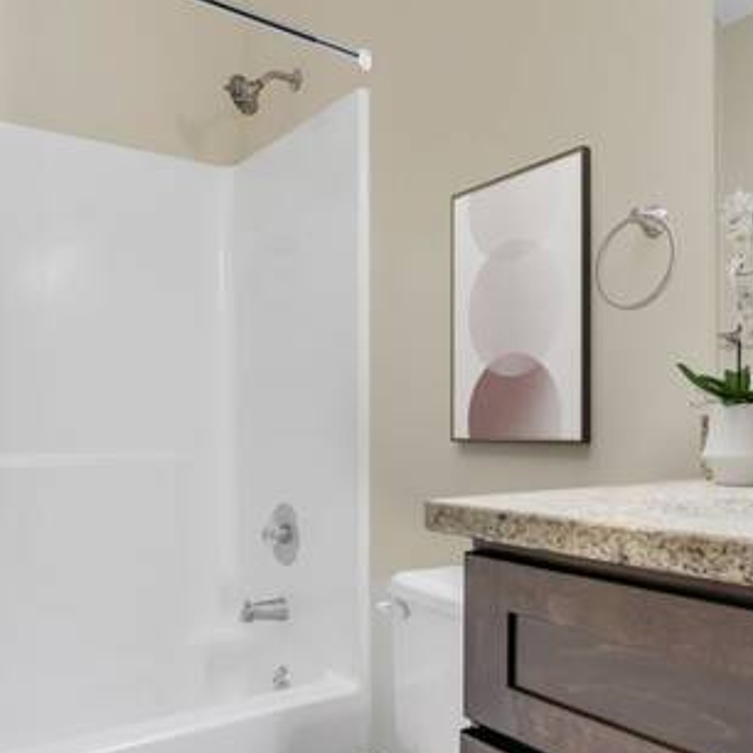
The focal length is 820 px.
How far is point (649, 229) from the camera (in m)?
1.34
